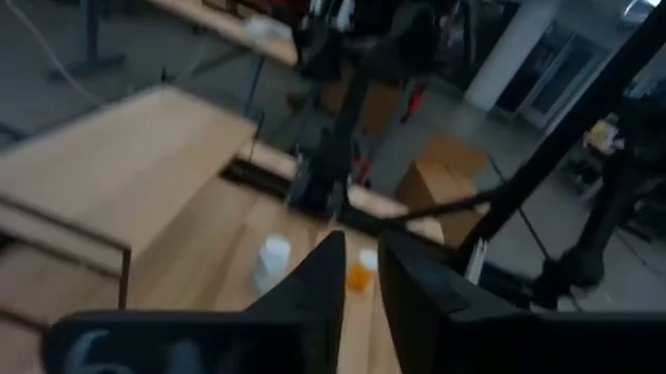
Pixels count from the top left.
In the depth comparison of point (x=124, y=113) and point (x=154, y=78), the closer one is point (x=124, y=113).
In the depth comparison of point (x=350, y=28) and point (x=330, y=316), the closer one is point (x=330, y=316).
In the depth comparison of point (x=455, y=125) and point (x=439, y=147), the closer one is point (x=439, y=147).
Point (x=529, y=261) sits 289 cm from the camera.
